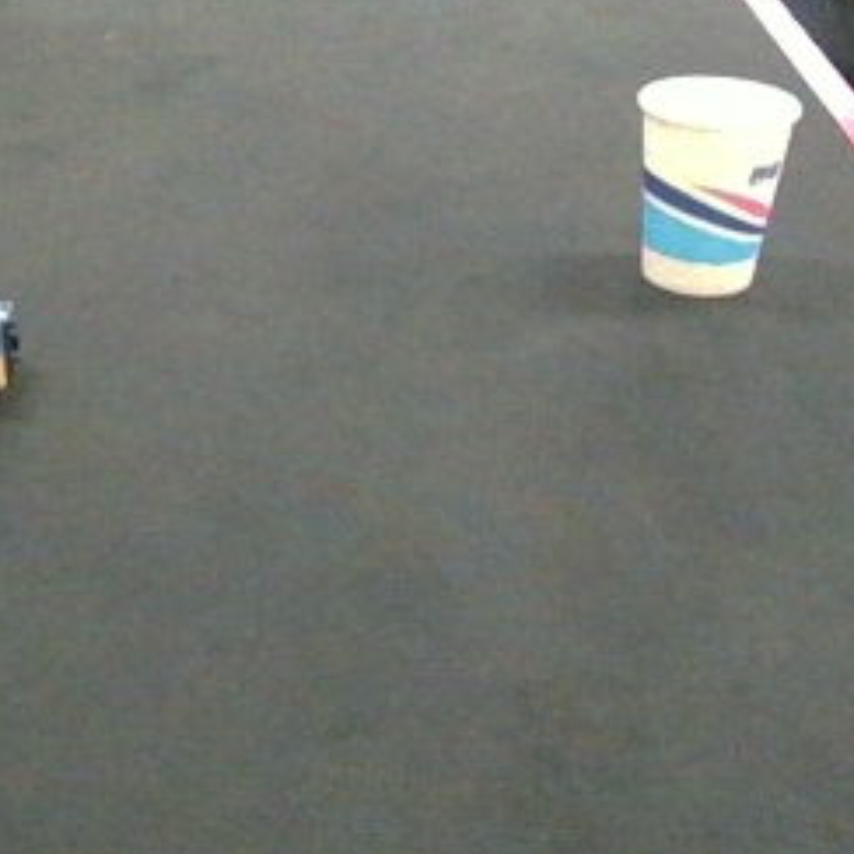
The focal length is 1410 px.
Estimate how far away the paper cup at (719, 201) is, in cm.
67.6
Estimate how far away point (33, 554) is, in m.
0.494
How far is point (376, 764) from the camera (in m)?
0.408
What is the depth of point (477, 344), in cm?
63.7
